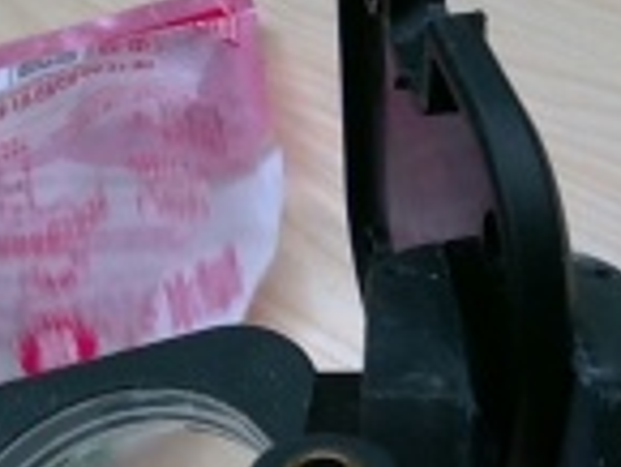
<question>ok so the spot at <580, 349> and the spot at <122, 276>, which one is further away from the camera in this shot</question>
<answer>the spot at <122, 276></answer>
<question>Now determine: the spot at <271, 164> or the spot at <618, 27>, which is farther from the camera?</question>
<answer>the spot at <618, 27></answer>
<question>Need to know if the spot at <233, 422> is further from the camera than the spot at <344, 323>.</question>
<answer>no</answer>
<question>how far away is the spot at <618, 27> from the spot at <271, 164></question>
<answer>15.5 centimetres</answer>
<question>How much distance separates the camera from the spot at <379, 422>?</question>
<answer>7.7 centimetres</answer>
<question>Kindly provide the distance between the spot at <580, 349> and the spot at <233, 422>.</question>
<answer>8.9 centimetres</answer>
